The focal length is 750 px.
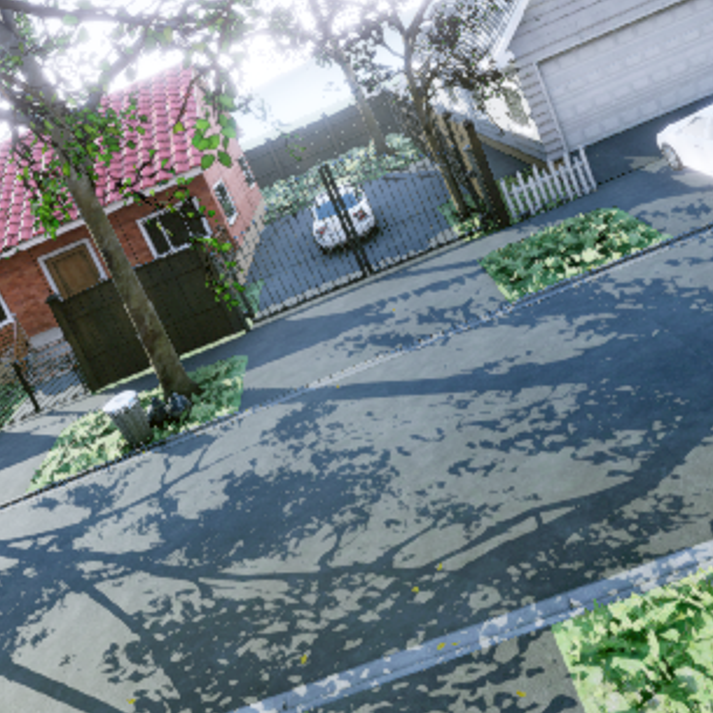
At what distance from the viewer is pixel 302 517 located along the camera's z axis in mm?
10242

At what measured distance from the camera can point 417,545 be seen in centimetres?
886

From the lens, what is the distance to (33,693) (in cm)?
926

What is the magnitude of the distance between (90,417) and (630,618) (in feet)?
42.5

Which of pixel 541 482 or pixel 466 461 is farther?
pixel 466 461

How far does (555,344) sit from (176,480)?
644 centimetres

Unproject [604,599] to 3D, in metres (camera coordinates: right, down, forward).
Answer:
(2.16, 2.06, 7.26)

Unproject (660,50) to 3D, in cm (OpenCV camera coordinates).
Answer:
(747, -756, 1783)

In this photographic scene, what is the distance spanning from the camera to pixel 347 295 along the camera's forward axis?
1747 cm

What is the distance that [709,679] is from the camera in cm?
617

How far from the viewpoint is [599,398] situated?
9.96 metres

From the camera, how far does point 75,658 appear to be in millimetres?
9528

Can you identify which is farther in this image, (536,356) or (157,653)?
(536,356)

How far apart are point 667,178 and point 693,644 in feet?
38.9

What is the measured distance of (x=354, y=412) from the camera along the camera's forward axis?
1234 centimetres

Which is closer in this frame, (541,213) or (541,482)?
(541,482)

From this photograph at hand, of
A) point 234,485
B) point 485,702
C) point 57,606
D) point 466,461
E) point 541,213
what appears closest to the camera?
point 485,702

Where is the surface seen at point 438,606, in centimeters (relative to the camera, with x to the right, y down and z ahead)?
(77, 236, 796)

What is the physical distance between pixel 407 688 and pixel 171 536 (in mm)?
4981

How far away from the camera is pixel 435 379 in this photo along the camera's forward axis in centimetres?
1222

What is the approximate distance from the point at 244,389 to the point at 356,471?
491cm

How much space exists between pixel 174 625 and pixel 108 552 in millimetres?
2600

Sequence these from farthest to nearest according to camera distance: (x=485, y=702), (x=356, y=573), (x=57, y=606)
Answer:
(x=57, y=606) → (x=356, y=573) → (x=485, y=702)
